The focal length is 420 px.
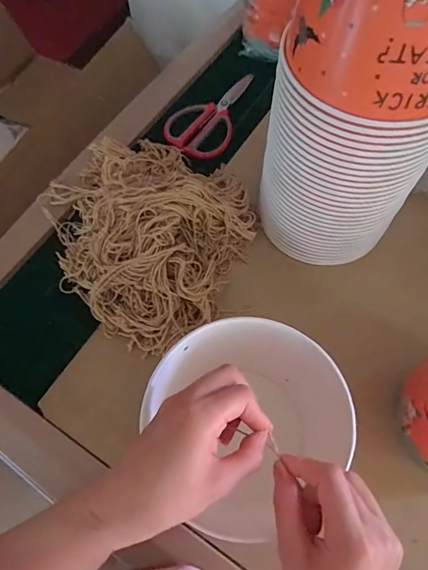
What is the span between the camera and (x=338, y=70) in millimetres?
303

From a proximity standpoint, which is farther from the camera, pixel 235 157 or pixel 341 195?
pixel 235 157

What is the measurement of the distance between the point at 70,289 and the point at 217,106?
0.355m

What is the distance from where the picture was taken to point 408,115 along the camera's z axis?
1.030 ft

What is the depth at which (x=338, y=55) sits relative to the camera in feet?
0.971

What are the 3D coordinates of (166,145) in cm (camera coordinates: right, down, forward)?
(-6.8, -20.0, 59.7)

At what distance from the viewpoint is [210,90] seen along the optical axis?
654 mm

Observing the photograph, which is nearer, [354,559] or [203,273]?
[354,559]

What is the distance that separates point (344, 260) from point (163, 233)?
0.763ft

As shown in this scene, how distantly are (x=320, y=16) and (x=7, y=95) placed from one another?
3.632 feet

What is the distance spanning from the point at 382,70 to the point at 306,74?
0.062 metres

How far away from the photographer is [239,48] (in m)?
0.698

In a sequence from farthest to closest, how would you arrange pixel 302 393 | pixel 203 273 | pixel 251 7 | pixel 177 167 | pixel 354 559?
pixel 251 7
pixel 177 167
pixel 203 273
pixel 302 393
pixel 354 559

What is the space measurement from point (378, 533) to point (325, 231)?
32.4 cm

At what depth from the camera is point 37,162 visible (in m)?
0.782

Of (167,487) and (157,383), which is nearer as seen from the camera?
(167,487)

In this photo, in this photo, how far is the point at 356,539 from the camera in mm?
239

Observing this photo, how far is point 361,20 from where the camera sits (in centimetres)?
27.0

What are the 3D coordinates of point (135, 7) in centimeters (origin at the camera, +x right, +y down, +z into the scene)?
(-21.4, -75.9, 113.4)

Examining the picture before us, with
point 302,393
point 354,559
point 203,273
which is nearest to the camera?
point 354,559

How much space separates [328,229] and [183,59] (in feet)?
1.329

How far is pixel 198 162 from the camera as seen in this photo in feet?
1.941

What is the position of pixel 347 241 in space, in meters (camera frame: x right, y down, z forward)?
(0.160, -0.053, 0.497)
